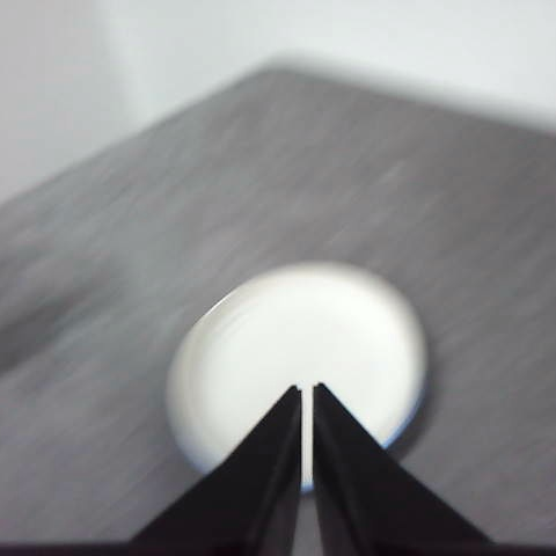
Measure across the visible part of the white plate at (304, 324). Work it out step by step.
Actual span: about 24.0 cm
Edges: (176, 438), (412, 313)
Span in pixels = sqrt((412 - 176)^2 + (438 - 313)^2) = 267 px
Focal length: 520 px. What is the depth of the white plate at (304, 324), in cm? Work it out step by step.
Distance = focal length * actual span / span in pixels = 520 * 24.0 / 267 = 46.7 cm
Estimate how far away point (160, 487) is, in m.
0.403
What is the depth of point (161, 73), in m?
1.211
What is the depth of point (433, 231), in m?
0.581
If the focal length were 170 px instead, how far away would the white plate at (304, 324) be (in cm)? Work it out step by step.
Distance = focal length * actual span / span in pixels = 170 * 24.0 / 267 = 15.3 cm
